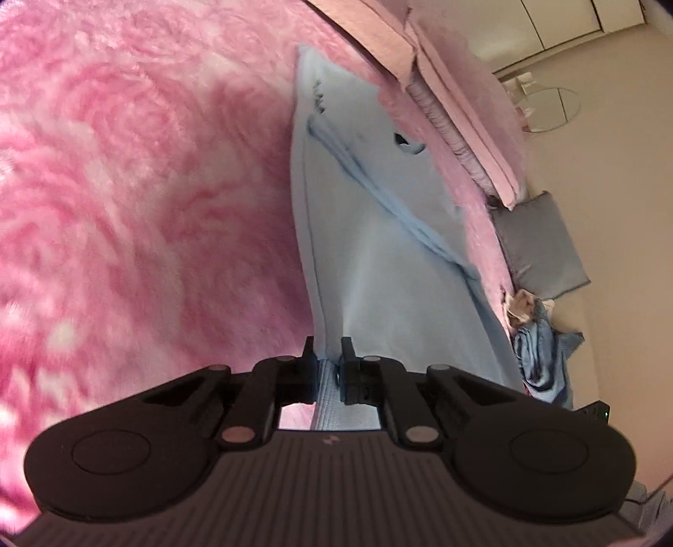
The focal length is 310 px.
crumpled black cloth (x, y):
Not found.
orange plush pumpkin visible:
False.
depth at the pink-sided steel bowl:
No pink-sided steel bowl in this image.
